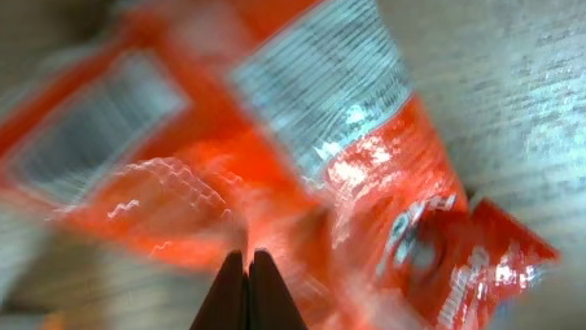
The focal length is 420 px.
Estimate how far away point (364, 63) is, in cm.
9.5
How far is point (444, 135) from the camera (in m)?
0.131
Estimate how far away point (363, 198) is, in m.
0.105
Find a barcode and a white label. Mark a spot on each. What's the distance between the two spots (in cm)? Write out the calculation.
Barcode: at (71, 155), depth ≈ 9.3 cm
White label: at (322, 85), depth ≈ 9.3 cm
Offset across the image ≈ 5.7 cm
Depth offset = 9.3 - 9.3 = 0.0 cm
Distance = √(offset across the image² + depth offset²) = √(5.7² + 0.0²) = 5.7 cm
